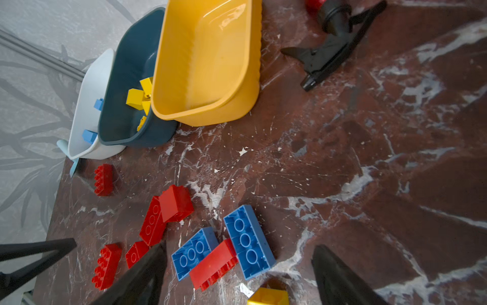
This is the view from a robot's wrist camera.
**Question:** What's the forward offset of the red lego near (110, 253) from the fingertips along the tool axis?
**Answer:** about 145 mm

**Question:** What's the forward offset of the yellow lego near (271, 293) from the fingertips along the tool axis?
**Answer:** about 33 mm

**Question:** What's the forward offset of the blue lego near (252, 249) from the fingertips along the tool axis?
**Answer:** about 57 mm

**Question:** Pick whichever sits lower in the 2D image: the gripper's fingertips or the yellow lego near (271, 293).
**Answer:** the yellow lego near (271, 293)

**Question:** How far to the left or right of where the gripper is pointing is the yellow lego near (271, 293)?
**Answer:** right by 36 mm

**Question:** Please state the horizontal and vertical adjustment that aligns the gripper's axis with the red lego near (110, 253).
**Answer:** left by 230 mm, down by 207 mm

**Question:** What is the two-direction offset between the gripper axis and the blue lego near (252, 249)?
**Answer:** right by 18 mm, down by 78 mm

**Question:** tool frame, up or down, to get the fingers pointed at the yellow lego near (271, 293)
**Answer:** down

